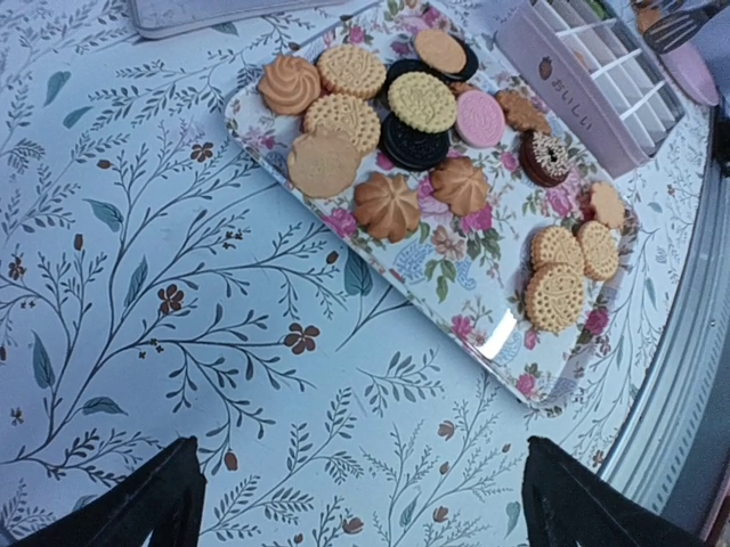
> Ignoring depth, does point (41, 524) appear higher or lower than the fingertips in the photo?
lower
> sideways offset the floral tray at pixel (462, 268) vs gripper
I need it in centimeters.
6.3 to the right
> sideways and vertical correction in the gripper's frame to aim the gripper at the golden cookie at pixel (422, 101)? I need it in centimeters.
3.8 to the right, 8.4 up
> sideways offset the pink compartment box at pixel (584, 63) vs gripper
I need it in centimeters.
20.0 to the right
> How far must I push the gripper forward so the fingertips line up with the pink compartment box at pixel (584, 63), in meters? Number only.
0.270
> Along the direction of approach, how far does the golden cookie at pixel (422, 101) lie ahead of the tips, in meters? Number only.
0.196
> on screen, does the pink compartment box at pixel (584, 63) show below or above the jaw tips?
above
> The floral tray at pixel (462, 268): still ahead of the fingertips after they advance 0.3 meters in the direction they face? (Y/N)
N
